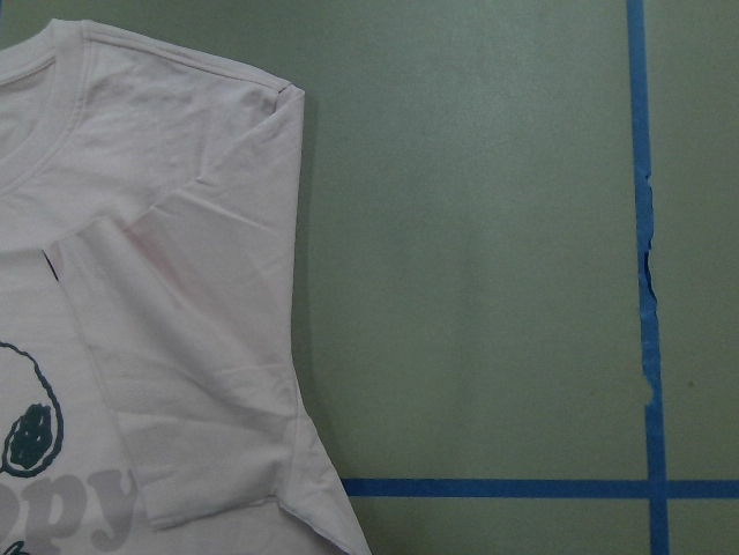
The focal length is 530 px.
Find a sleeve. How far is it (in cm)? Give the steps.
Location: (178, 291)
Edges: (179, 187), (290, 471)
Size in pixels = √((290 - 179)² + (471 - 187)²) = 305 px
Real size ≈ 17.6 cm
Depth = focal length × real size / size in pixels = 530 × 17.6 / 305 = 30.6 cm
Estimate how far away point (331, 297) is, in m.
0.310
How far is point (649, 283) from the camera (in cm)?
30.4
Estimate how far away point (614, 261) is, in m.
0.307
